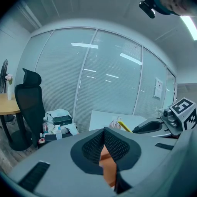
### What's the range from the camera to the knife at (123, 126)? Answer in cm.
14.5 cm, roughly.

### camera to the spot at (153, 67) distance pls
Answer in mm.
It's roughly 939 mm from the lens.

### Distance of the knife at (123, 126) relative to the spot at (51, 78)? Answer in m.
Around 1.232 m.

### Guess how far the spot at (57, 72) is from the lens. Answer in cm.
It's roughly 86.8 cm from the lens.

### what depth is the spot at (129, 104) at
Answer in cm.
The depth is 98.6 cm.

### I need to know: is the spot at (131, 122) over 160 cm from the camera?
No

